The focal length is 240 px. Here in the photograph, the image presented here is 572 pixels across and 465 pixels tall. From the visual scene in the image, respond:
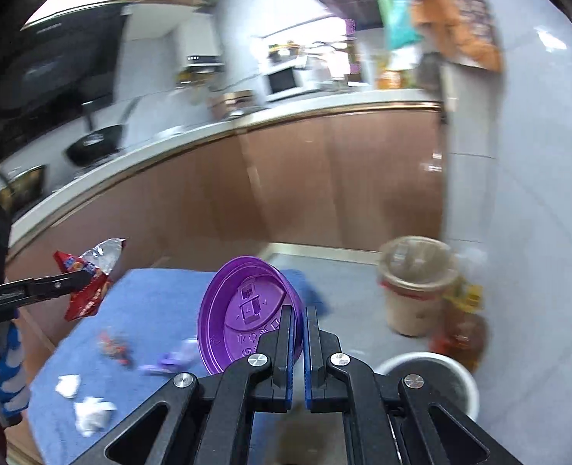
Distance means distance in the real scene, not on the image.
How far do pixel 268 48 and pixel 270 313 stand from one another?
179.8cm

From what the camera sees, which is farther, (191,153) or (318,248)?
(318,248)

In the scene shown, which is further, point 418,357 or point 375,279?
point 375,279

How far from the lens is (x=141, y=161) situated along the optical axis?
69.1 cm

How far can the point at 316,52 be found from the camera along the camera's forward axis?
1.201 m

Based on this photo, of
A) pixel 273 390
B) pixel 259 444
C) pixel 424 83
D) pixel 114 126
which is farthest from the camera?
pixel 114 126

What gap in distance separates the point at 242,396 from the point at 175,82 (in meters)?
1.793

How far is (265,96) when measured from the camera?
4.885ft

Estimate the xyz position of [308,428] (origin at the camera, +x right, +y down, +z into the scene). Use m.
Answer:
(0.057, 0.540, 0.494)

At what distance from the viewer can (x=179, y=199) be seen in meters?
0.859

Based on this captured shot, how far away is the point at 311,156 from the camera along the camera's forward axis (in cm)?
100.2

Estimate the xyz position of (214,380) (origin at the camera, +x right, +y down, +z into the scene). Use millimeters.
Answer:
(-24, 48, 66)

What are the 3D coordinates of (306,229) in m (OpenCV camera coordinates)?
(0.106, -0.013, 1.221)

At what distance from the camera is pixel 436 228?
870mm

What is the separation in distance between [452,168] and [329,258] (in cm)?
79.5

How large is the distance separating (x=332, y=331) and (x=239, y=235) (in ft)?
2.058

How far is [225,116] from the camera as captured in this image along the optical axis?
107.1cm

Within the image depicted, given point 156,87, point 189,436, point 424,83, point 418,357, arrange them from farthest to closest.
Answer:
point 156,87 → point 424,83 → point 418,357 → point 189,436

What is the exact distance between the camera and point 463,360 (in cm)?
43.4

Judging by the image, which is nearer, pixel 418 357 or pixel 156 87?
pixel 418 357

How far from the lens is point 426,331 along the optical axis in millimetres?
679

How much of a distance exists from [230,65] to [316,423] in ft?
7.004

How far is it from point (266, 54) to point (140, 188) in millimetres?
1317
